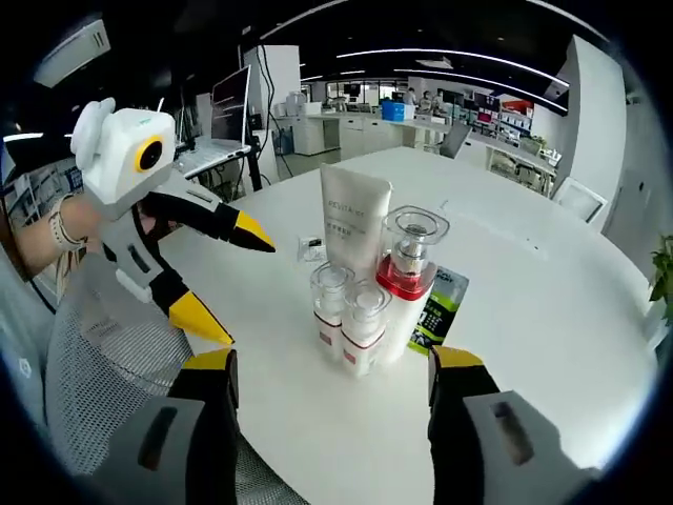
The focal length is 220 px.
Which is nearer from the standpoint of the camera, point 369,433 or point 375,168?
point 369,433

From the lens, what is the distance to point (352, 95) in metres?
4.457

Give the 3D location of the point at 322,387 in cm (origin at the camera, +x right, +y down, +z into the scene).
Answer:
(-1.2, 13.9, 19.7)

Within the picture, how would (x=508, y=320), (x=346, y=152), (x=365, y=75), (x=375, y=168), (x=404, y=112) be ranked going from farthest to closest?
(x=365, y=75), (x=346, y=152), (x=404, y=112), (x=375, y=168), (x=508, y=320)

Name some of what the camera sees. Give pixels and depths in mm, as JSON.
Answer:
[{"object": "tube", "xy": [354, 226], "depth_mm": 156}]

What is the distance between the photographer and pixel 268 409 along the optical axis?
176mm

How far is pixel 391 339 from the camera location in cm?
17.1

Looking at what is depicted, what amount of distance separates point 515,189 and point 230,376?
98.2 cm

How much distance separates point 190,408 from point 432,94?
598.9 centimetres

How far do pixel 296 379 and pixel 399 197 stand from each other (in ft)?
1.548

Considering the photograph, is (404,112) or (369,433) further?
(404,112)

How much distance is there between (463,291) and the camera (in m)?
0.283

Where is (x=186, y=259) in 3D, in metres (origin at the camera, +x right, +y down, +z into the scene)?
(-0.292, 0.014, 0.370)

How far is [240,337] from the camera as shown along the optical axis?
24.5 cm

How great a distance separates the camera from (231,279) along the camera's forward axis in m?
0.327

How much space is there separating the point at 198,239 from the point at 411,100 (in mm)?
5701

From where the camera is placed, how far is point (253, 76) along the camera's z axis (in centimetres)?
296.3

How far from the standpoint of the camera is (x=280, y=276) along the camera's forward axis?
1.083ft
